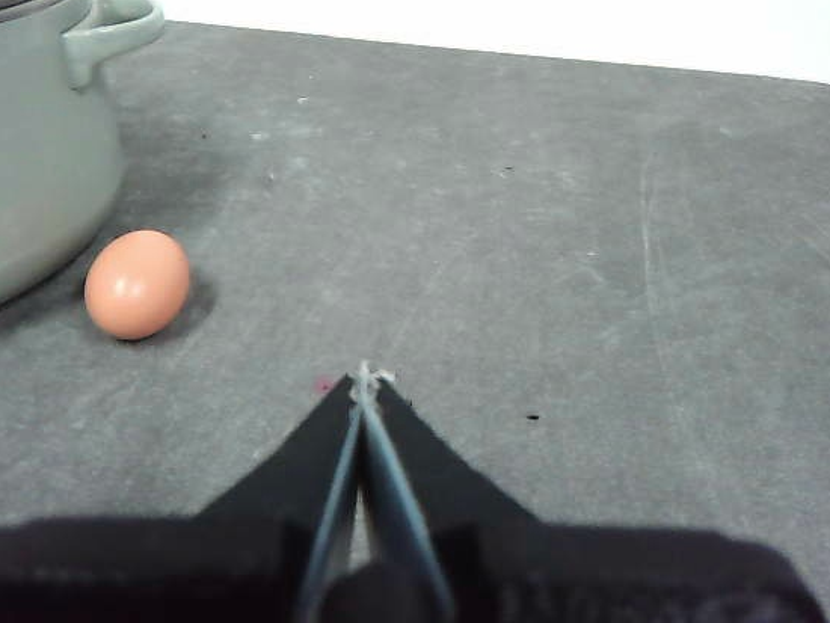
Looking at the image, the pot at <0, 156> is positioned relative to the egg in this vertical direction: up.
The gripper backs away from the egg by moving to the right.
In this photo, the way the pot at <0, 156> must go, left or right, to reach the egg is right.
